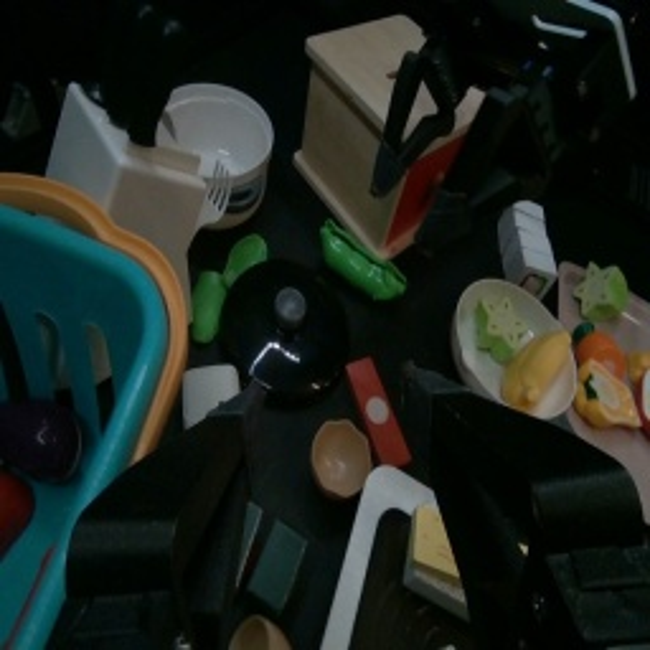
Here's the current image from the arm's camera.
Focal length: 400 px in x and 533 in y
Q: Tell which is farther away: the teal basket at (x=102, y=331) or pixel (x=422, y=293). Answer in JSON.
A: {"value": "pixel (x=422, y=293)"}
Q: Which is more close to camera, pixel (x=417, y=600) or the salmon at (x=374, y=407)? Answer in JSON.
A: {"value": "pixel (x=417, y=600)"}
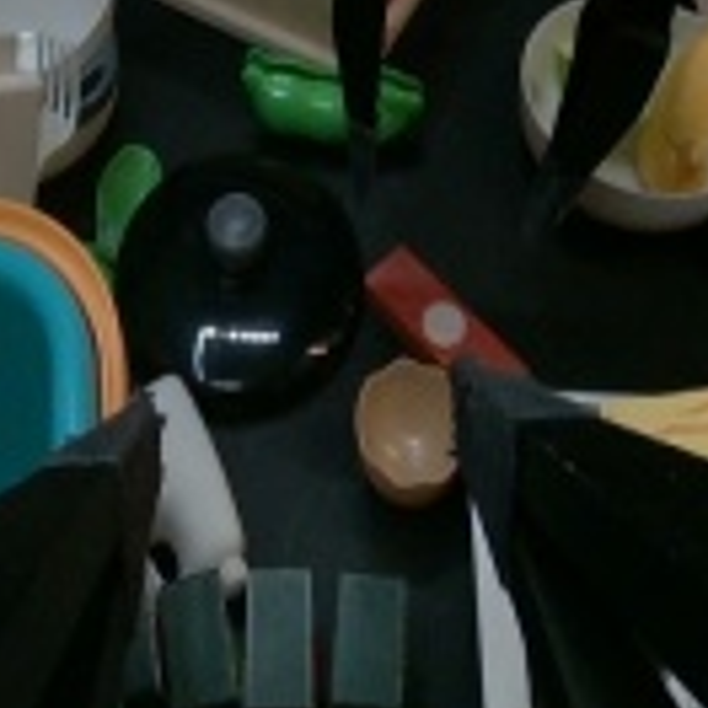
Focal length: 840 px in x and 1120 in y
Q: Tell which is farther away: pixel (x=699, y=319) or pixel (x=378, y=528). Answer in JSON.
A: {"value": "pixel (x=699, y=319)"}
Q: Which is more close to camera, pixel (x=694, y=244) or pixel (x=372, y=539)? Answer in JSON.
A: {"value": "pixel (x=372, y=539)"}
